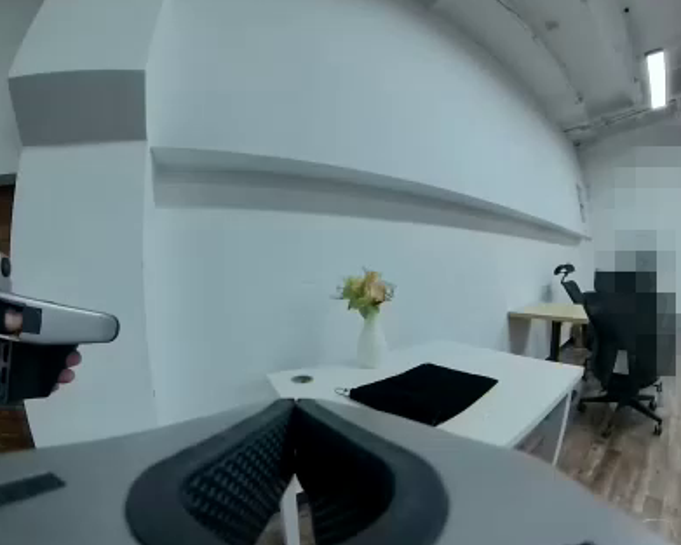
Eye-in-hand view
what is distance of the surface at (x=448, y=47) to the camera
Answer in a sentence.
The range from the camera to the surface at (x=448, y=47) is 1459 mm.
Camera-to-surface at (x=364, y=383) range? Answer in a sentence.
Measured from the camera, the surface at (x=364, y=383) is 708 mm away.
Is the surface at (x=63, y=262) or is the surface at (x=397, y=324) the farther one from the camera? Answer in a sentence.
In terms of distance to the camera, between the surface at (x=63, y=262) and the surface at (x=397, y=324) the larger belongs to the surface at (x=397, y=324).
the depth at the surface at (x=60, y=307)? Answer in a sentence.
Judging by eye, the surface at (x=60, y=307) is 125 mm from the camera.
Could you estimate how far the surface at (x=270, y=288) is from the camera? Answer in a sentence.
The camera is separated from the surface at (x=270, y=288) by 949 mm.
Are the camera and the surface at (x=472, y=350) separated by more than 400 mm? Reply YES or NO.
YES
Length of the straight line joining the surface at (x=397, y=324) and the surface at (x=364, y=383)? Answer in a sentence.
From the surface at (x=397, y=324) to the surface at (x=364, y=383) it is 596 mm.
